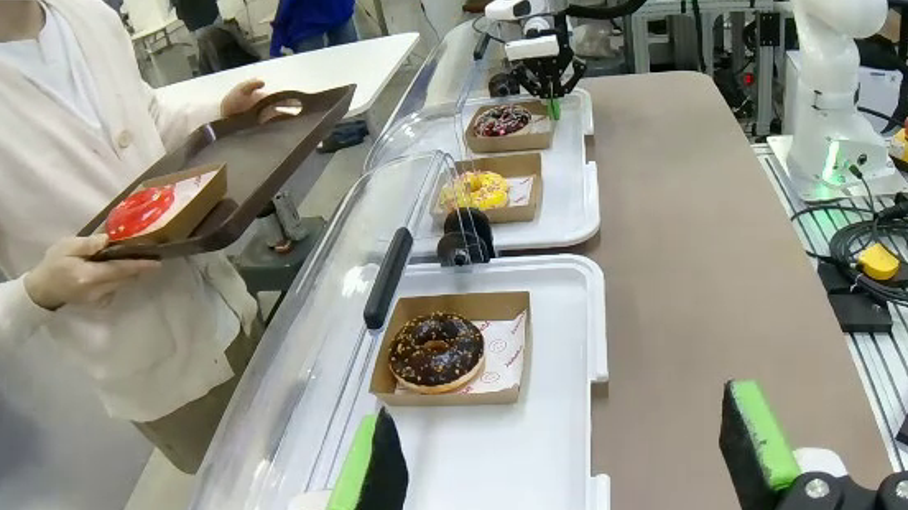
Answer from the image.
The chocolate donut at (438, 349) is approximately 90 millimeters in width.
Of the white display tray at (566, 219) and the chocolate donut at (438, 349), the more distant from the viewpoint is the white display tray.
